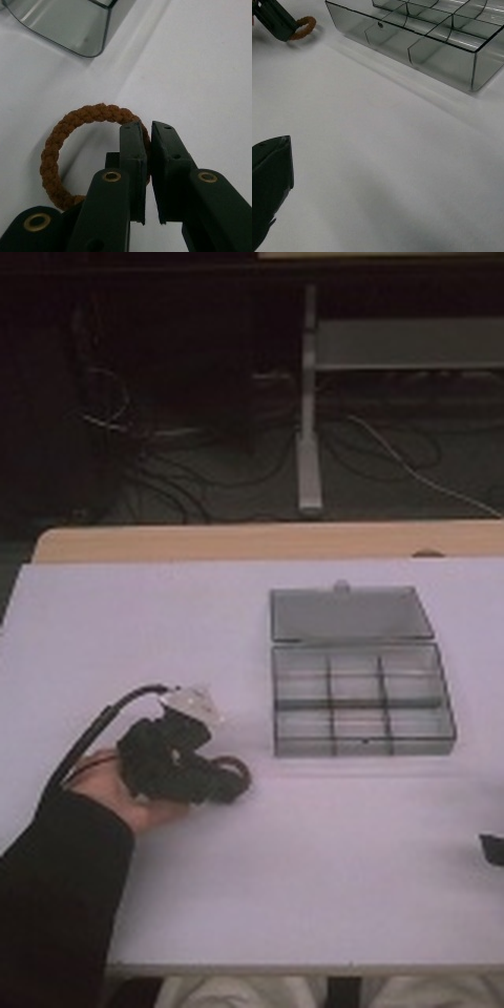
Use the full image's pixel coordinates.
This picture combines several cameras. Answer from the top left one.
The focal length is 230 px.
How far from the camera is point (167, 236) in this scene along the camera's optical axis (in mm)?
121

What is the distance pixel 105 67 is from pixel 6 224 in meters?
0.10

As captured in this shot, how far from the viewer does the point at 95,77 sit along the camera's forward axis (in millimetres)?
140

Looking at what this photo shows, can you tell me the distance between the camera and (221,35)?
173mm

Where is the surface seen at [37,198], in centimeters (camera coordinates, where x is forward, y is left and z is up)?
(11.2, 4.4, -3.6)

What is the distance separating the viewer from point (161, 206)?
0.08m

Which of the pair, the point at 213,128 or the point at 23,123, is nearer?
the point at 23,123

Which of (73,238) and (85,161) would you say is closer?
(73,238)

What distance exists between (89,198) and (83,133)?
0.230 ft

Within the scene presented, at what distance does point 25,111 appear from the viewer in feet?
0.41

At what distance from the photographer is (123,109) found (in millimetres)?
107

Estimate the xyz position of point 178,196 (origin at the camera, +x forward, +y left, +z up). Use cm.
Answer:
(7.8, -1.8, -2.4)

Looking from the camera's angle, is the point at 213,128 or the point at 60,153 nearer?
the point at 60,153

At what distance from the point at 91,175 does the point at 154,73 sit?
0.08 meters

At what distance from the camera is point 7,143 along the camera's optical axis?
11.8 centimetres

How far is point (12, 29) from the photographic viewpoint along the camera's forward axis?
0.14 meters

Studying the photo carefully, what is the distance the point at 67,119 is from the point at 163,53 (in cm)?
9.0
